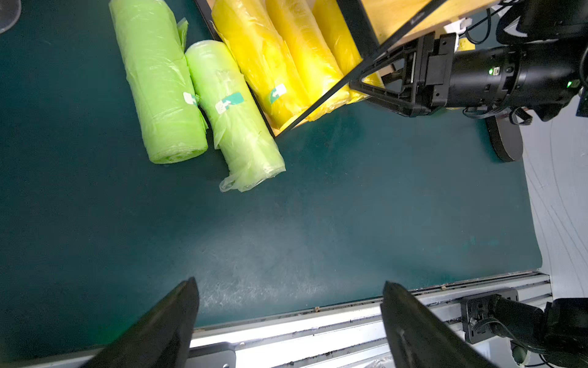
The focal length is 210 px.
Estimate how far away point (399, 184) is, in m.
0.35
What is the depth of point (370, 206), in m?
0.32
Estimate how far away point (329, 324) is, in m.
0.26
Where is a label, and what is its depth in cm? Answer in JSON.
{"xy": [231, 100], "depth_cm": 19.8}
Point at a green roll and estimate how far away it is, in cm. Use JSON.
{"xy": [172, 121], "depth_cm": 17.5}
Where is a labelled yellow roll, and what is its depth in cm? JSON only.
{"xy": [258, 47], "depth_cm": 20.6}
